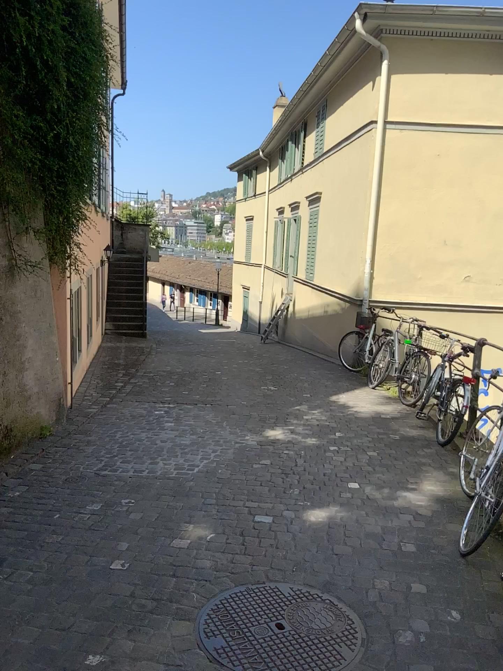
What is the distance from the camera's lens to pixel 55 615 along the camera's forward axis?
237cm

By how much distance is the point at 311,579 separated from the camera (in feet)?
9.02

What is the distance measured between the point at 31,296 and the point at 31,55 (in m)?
1.92

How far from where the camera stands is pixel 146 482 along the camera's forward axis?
3.98 metres

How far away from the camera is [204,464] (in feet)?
14.5

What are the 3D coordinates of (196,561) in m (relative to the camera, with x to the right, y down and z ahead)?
(-0.29, 1.17, 2.88)

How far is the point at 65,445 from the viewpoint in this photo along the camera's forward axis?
4750 mm

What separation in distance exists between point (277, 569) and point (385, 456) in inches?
85.5

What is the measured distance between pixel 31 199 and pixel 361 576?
3705 millimetres

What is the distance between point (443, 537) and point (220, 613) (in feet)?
4.85

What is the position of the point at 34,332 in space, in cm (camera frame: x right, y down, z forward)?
(-192, -1, 491)

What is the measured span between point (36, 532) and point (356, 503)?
1.99 meters

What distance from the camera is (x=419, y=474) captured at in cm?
428

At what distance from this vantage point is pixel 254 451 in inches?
190

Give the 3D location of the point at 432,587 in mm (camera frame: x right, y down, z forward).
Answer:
(868, 1224, 2695)

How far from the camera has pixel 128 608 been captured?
2.45m

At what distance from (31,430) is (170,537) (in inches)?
86.0

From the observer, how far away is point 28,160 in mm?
4543
